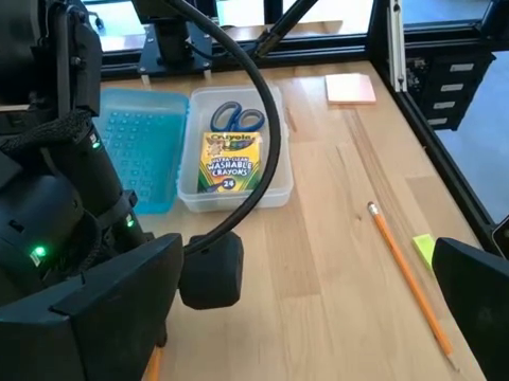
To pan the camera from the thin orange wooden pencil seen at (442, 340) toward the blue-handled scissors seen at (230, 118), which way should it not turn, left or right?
Right

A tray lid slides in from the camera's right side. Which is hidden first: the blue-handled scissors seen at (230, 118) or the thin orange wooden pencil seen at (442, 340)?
The thin orange wooden pencil

